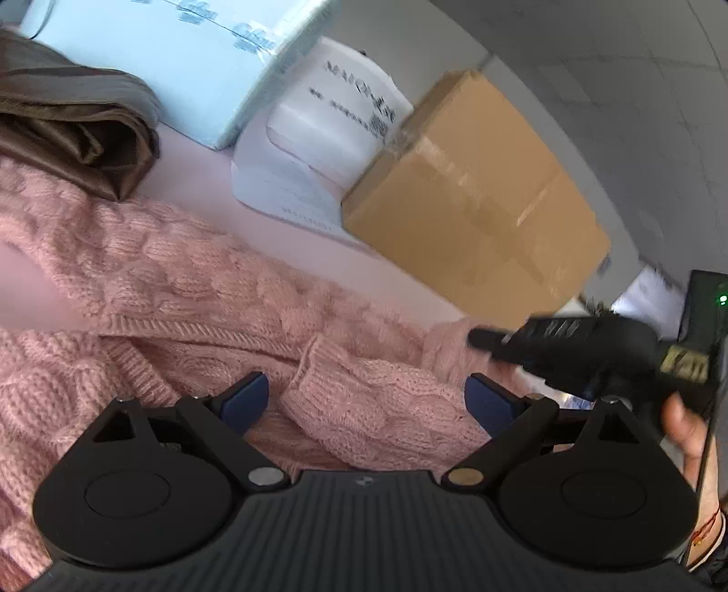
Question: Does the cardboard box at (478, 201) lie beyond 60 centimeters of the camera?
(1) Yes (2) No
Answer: (2) No

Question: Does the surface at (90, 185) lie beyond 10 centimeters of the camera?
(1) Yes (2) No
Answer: (1) Yes

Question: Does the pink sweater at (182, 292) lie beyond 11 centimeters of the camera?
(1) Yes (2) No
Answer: (1) Yes

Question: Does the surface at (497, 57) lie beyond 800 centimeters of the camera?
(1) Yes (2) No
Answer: (2) No

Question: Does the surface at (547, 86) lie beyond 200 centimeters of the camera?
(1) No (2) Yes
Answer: (2) Yes

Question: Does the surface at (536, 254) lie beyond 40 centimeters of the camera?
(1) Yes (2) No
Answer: (1) Yes

